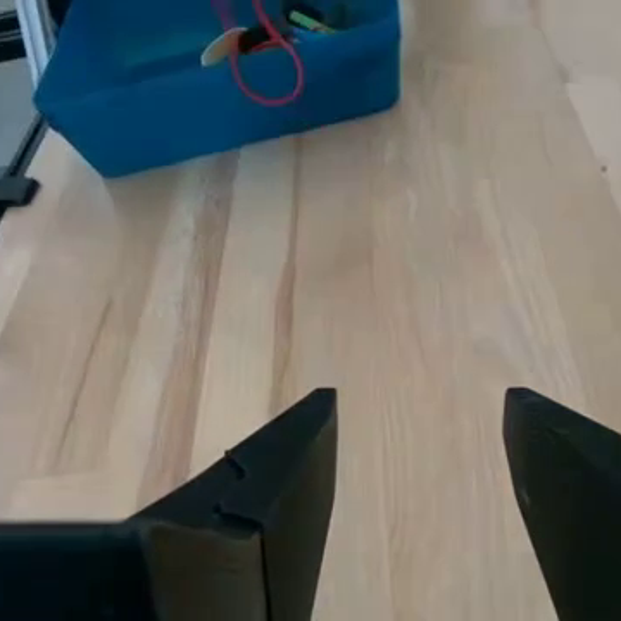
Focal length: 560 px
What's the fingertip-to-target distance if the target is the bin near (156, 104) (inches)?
13.2 inches
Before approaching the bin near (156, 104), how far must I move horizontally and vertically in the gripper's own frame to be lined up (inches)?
left: 5.9 inches / up: 2.2 inches
